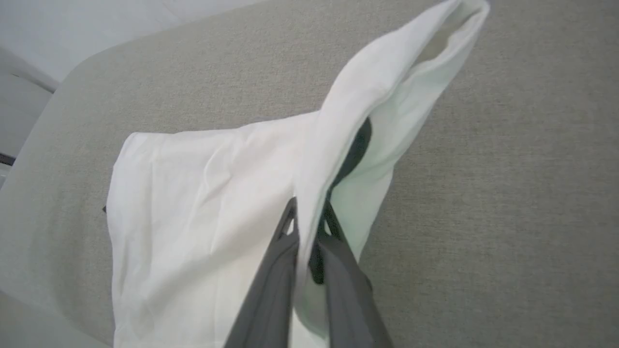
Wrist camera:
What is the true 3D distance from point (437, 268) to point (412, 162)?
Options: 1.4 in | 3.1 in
3.1 in

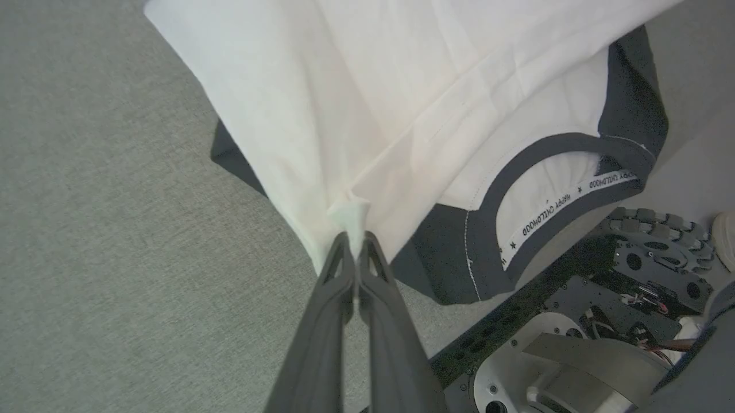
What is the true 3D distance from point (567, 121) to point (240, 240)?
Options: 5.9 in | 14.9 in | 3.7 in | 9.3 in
9.3 in

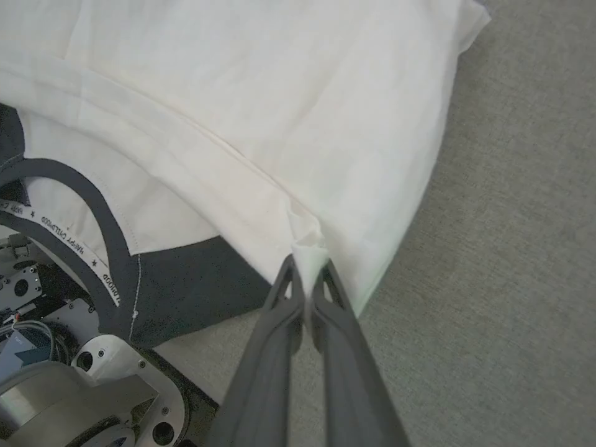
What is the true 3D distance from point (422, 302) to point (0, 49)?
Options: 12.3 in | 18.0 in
12.3 in

